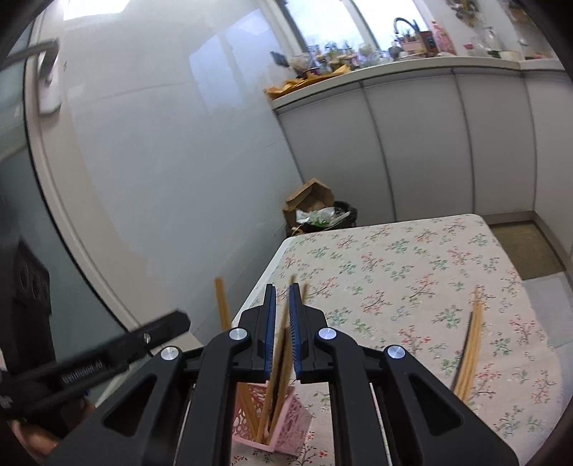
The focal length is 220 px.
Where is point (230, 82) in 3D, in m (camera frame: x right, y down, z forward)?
(-0.190, -0.565, 0.649)

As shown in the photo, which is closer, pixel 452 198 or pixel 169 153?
pixel 169 153

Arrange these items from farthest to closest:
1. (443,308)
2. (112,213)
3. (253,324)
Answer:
(112,213) > (443,308) > (253,324)

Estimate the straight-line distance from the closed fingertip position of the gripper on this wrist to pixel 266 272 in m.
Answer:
0.459

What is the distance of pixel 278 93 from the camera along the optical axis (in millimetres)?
817

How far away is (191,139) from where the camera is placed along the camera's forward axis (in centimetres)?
52.0

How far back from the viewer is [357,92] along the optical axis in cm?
69.3

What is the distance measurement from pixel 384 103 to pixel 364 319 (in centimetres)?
78.0

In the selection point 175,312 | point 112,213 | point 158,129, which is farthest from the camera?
point 158,129

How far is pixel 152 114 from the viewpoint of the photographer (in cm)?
41.3

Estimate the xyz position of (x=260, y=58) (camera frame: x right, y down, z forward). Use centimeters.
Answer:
(-10.8, -88.3, 82.0)

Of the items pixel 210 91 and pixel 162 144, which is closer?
pixel 162 144

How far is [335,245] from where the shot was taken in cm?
55.6

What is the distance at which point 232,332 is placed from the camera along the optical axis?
0.261 feet

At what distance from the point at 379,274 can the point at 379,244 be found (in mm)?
99

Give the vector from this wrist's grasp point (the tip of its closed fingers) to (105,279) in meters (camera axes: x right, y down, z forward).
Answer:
(-0.243, 0.021, 0.098)

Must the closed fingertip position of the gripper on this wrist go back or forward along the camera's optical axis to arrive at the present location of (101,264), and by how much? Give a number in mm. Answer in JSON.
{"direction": "forward", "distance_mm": 94}

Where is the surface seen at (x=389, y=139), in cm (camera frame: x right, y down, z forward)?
(42.9, -39.1, 74.5)

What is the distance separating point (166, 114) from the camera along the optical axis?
17.65 inches

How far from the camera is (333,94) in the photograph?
73.7 cm

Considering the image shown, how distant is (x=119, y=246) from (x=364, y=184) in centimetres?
91.1

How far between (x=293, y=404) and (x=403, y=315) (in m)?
0.230

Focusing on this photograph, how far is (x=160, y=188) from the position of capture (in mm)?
448

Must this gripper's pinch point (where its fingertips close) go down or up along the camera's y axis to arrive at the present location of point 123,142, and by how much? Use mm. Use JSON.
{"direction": "up", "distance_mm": 245}

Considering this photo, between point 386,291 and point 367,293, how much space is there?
3.8 cm

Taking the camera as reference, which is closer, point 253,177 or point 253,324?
point 253,324

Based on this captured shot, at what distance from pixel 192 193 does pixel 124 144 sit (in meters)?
0.220
